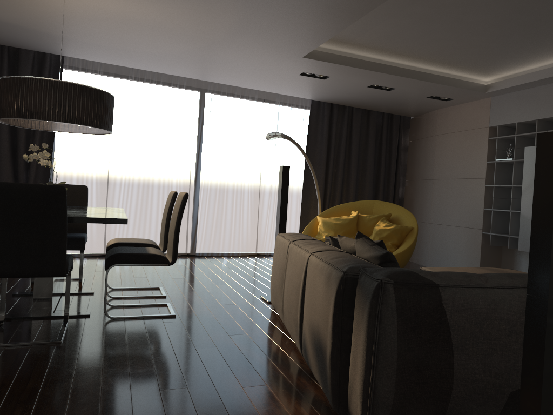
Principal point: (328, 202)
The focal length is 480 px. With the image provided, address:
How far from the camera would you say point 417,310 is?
6.22ft

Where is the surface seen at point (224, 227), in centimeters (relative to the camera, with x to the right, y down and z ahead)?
(-160, 38, 731)

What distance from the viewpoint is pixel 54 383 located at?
2.32m

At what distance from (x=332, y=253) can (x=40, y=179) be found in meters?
4.92

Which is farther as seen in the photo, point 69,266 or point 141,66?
point 141,66

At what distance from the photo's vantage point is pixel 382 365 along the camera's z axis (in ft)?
6.14

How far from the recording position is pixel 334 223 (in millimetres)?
6131

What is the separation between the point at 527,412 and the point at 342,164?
249 inches

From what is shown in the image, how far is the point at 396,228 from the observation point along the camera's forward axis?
5.84 meters

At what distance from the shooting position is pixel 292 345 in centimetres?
315

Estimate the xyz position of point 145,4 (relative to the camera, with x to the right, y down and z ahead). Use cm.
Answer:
(-153, -165, 395)

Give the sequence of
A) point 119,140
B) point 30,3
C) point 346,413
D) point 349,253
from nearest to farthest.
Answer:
1. point 346,413
2. point 349,253
3. point 30,3
4. point 119,140

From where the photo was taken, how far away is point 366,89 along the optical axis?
21.2ft

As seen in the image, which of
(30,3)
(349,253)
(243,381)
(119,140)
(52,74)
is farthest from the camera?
(119,140)

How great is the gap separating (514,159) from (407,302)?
4690 millimetres

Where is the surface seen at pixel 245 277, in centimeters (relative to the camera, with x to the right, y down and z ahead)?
(-97, 88, 559)

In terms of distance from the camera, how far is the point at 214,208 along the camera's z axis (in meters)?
7.14

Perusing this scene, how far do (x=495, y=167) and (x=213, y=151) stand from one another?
4.06 meters

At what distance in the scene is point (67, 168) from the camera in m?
6.21

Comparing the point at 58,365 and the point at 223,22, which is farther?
the point at 223,22

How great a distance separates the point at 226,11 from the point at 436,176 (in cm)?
445

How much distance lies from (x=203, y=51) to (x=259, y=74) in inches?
38.7

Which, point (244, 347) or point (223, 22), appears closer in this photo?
point (244, 347)
